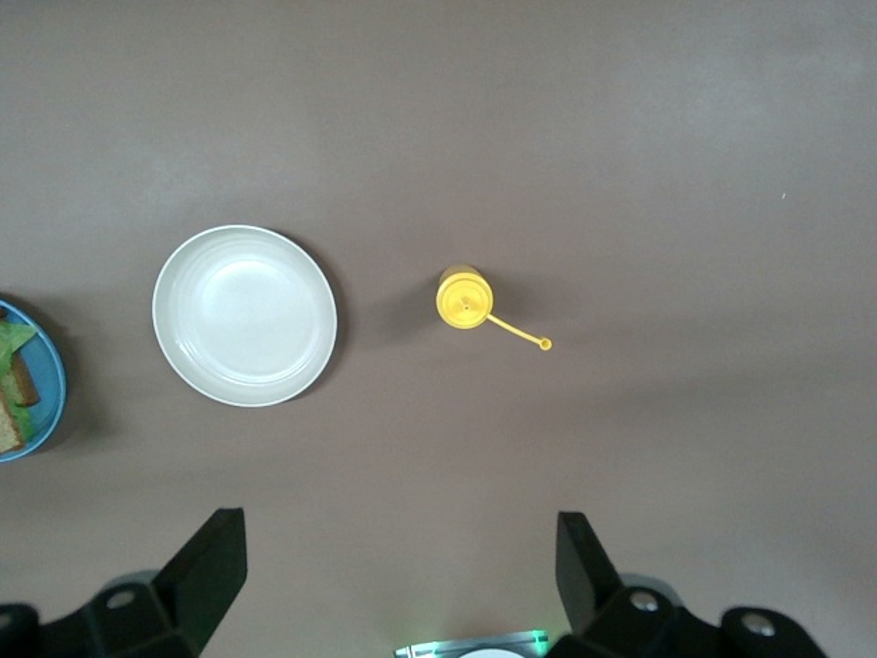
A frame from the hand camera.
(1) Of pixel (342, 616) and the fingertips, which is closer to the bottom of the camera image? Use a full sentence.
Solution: Pixel (342, 616) is nearer the bottom of the camera image than the fingertips.
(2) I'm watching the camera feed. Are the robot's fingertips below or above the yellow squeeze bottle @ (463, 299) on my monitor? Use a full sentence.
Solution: The robot's fingertips appear below the yellow squeeze bottle @ (463, 299) in the image.
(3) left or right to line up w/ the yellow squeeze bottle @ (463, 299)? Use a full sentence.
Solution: For alignment with the yellow squeeze bottle @ (463, 299), the direction of travel is right.
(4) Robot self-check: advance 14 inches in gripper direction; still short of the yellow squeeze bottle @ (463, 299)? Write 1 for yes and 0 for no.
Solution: 0
